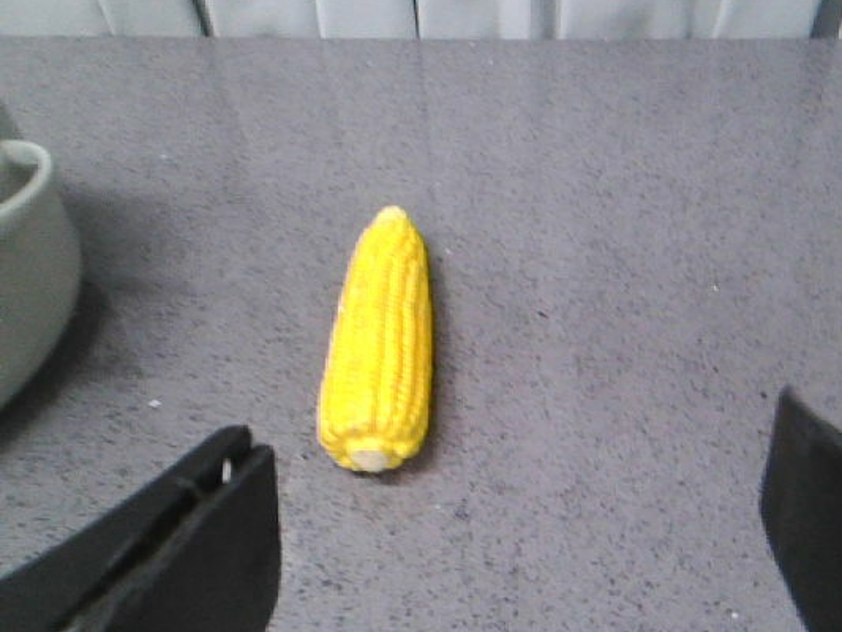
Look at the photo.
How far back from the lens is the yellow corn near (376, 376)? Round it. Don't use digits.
Fourteen inches
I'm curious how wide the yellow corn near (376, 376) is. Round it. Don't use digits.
Two inches
